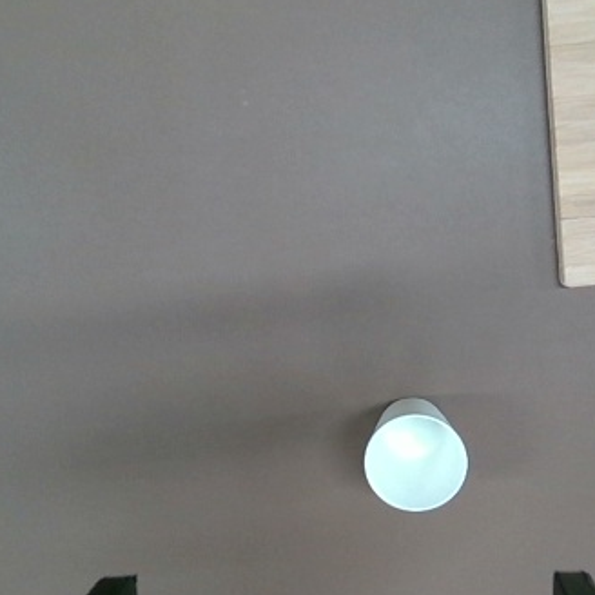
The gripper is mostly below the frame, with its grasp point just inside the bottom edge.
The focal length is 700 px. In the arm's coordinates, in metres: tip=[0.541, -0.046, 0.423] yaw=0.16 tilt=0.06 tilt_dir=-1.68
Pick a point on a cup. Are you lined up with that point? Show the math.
Cup: at (414, 458)
Spot straight below the gripper: (381, 313)
Gap right in the image ≈ 0.025 m
Gap up in the image ≈ -0.103 m
Image right, in the arm's axes = (cos(yaw), sin(yaw)) = (cos(0.16), sin(0.16)) = (0.987, 0.159)
Image up, in the arm's axes = (-sin(yaw), cos(yaw)) = (-0.159, 0.987)
Move = gap right * image right + gap up * image up = 0.025 * (0.987, 0.159) + (-0.103) * (-0.159, 0.987) = (0.041, -0.098) m
Target = tip + move = (0.541, -0.046) + (0.041, -0.098) = (0.582, -0.144) m
Length of the move = sqrt(0.041^2 + (-0.098)^2) = 0.106 m
Lined up (within 0.02 m)? 0.106 >= 0.02, so no
